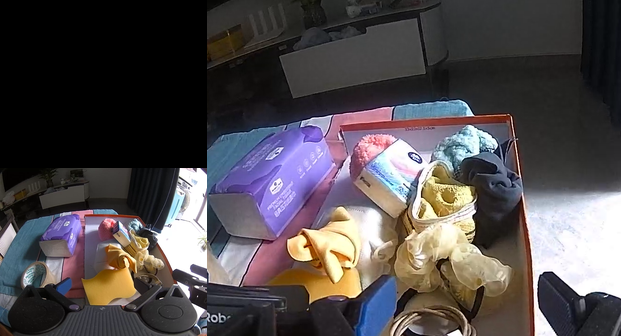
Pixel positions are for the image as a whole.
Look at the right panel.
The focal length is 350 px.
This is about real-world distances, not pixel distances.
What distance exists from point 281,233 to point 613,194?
2.972ft

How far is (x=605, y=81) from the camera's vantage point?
51.41 inches

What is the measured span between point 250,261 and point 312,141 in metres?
0.168

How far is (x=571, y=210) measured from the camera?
89.6cm

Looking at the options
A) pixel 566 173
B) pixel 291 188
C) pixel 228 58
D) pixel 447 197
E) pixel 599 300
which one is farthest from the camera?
pixel 228 58

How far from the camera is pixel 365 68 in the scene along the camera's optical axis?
53.78 inches

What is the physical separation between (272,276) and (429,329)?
0.185m

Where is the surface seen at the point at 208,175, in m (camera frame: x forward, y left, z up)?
(0.587, 0.399, -0.005)

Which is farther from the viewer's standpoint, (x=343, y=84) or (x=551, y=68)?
(x=551, y=68)

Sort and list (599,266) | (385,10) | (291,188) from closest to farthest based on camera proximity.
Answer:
(291,188)
(599,266)
(385,10)

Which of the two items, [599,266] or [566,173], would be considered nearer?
[599,266]

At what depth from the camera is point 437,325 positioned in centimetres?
23.5

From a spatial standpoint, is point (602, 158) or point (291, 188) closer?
point (291, 188)

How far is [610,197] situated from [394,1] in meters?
1.158

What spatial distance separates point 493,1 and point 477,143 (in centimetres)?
146.8

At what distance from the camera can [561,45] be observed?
64.02 inches

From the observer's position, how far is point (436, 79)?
1.621 metres

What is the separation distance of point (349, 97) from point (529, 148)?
0.974 metres

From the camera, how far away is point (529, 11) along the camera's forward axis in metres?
1.555

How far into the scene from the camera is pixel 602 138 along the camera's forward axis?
1.115m

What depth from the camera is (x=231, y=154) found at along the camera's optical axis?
0.631 metres

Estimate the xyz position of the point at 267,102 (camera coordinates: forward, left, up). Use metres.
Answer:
(1.693, 0.774, 0.352)

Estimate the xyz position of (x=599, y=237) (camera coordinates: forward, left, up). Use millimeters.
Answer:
(800, -481, -178)
